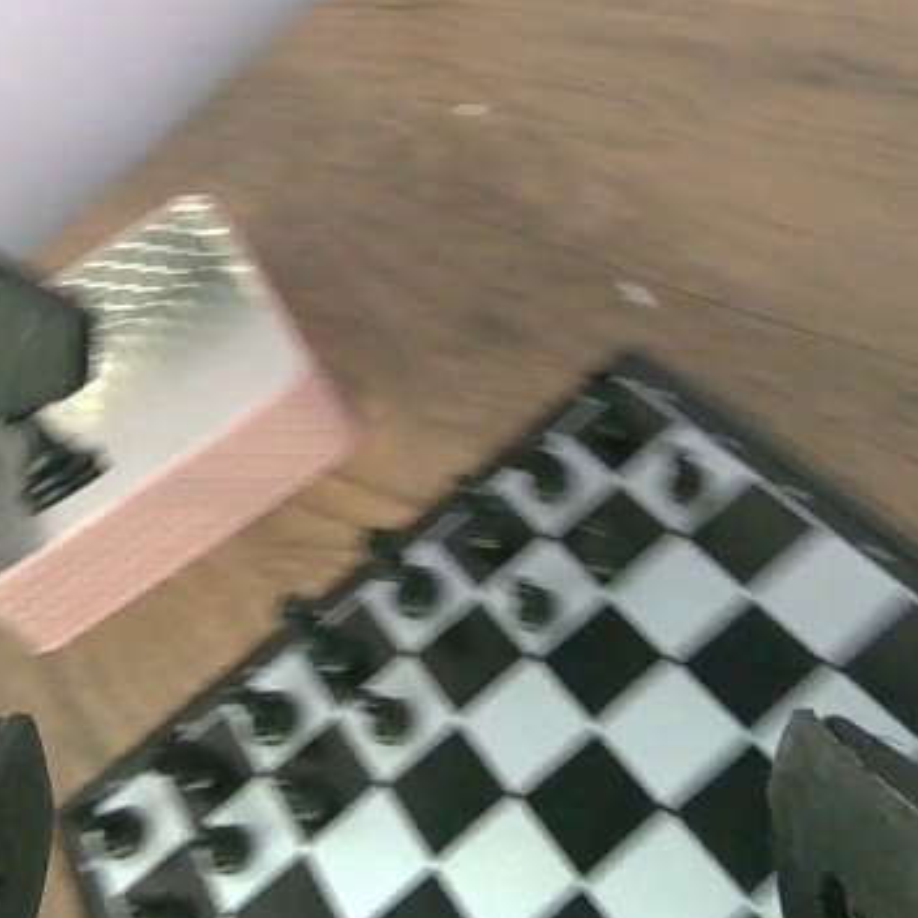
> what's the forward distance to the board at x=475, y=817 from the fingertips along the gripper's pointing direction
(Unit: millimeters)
Approx. 155 mm
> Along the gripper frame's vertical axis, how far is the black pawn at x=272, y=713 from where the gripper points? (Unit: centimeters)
17.2 cm down
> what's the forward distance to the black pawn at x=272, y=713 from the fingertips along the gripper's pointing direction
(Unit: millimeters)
Approx. 203 mm
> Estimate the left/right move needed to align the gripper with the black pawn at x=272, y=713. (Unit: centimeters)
4.6 cm left
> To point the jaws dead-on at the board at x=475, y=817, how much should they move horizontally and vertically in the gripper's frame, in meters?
0.022 m right / 0.169 m down
